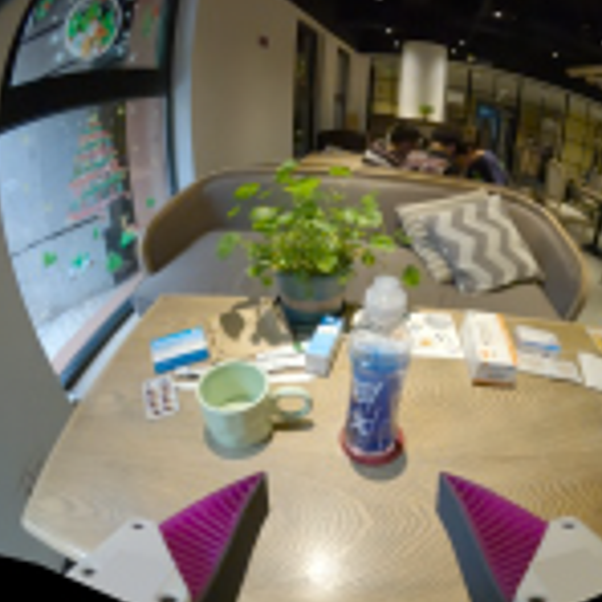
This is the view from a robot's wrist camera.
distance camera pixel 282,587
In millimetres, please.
282 mm
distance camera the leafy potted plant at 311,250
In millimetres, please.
600 mm
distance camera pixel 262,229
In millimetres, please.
598 mm
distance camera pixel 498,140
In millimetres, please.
4818 mm
